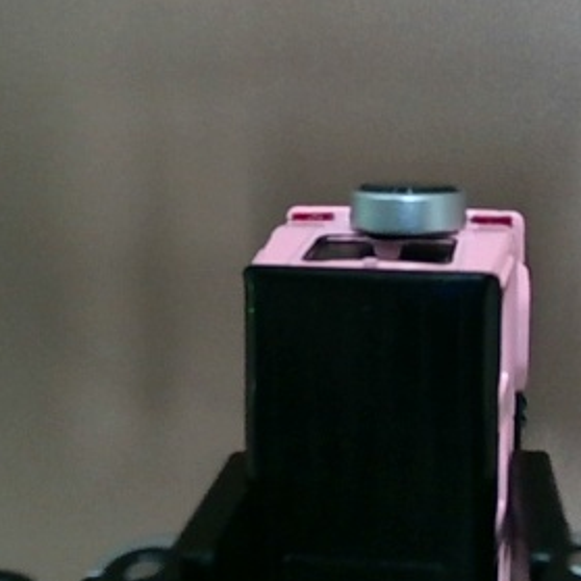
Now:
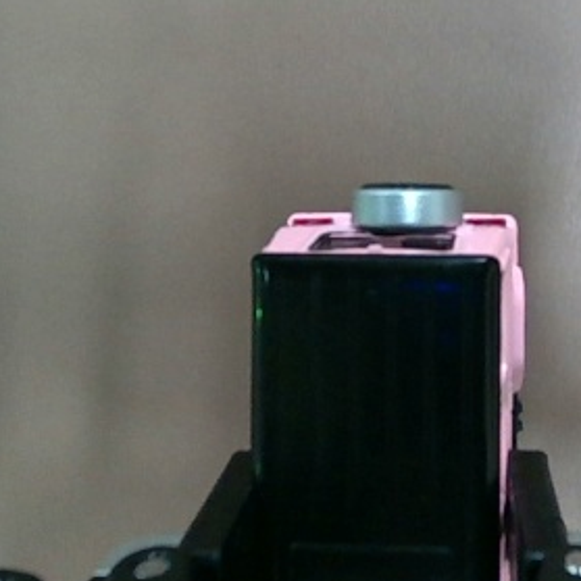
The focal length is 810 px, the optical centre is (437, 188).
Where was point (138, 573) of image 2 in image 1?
on the gripper
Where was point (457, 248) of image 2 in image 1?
moved
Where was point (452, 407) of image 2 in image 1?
moved
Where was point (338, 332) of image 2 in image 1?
moved
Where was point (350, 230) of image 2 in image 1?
moved
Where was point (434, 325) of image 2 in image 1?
moved
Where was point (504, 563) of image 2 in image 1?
moved
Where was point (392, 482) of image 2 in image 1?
moved
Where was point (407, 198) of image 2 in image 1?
moved
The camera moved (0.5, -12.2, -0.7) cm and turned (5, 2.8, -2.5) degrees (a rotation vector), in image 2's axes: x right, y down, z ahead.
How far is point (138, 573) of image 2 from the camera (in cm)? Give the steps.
In image 1: it moves with the camera, so can't triangulate
Estimated depth ≈ 11.4 cm
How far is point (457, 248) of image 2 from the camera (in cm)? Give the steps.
In image 1: it moved, so can't triangulate
Estimated depth ≈ 13.4 cm
